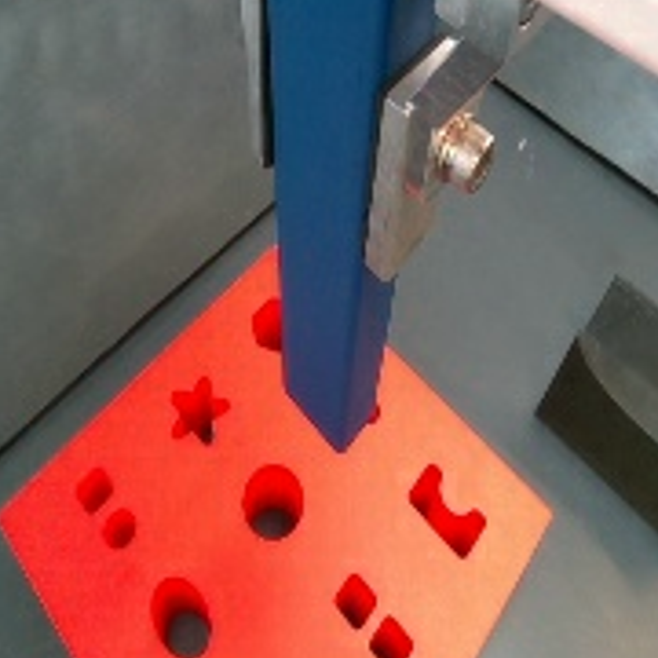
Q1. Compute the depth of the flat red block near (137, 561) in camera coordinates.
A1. Close to 31.1 centimeters.

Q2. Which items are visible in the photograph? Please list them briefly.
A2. A blue bar, a red board with cut-outs, metal gripper parts with a bolt, and a dark block.

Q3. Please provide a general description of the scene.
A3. A blue bar is held by metal gripper parts above a red board that contains holes of various shapes. The board rests on a grey surface, with a grey panel to the left and a dark block to the right.

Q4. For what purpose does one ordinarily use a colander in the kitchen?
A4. A colander is ordinarily used to drain water from foods such as pasta or washed vegetables.

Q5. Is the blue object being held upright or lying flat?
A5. The blue object is being held upright.

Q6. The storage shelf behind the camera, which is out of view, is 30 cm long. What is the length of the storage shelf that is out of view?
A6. The storage shelf is 30 cm long.

